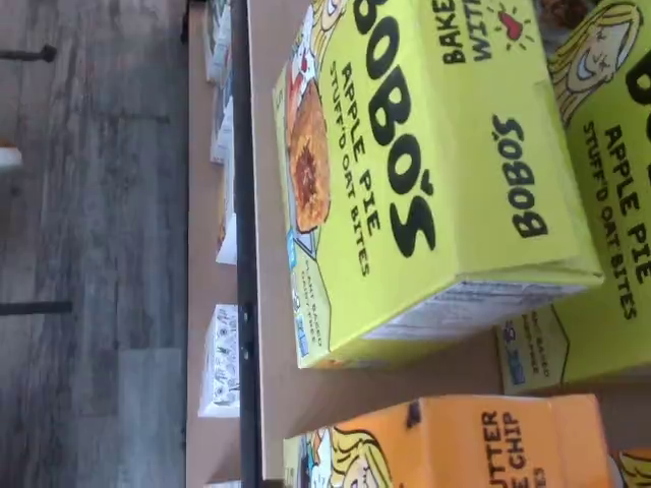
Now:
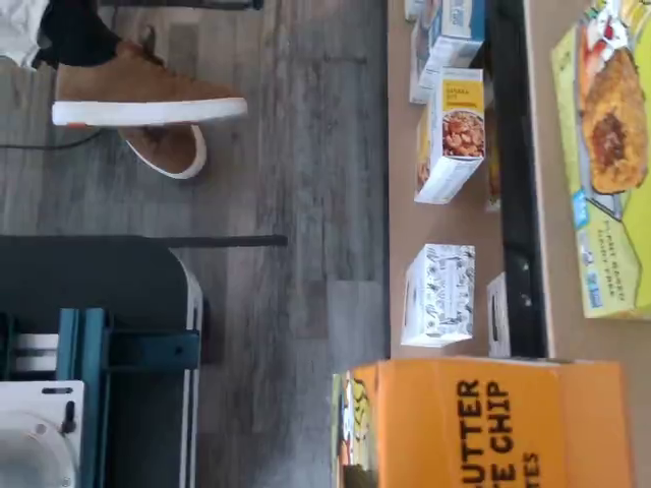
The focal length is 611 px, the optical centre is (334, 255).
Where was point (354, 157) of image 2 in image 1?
[153, 216]
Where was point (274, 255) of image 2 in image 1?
[56, 323]
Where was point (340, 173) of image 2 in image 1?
[137, 232]
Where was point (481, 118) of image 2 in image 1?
hidden
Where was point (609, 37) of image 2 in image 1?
[304, 69]
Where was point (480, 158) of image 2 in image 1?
hidden
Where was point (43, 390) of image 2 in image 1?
out of view
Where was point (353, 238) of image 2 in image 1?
[150, 302]
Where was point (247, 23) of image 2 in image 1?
[35, 75]
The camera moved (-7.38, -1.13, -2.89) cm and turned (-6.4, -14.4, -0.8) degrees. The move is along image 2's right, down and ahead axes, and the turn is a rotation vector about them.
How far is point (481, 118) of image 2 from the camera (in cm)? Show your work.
Match in image 1: hidden, so can't triangulate
Estimated depth: about 85.6 cm
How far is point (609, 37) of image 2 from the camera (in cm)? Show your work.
Match in image 1: (304, 69)
Lens distortion: small
Corrected for the turn = (304, 69) rotated by (6.4, 14.4, 0.8) degrees = (465, -13)
Disparity in x = 465 - 609 = -144 px
Pixels from centre = 465 - 334 = 131 px
Depth = (focal length * move right - pixels from centre * move ahead) / disparity = (611 * (-7.38) - 131 * (-2.89)) / (-144) = (-4509.18 - (-378.59)) / (-144) = -4130.59 / (-144) = 28.7 cm
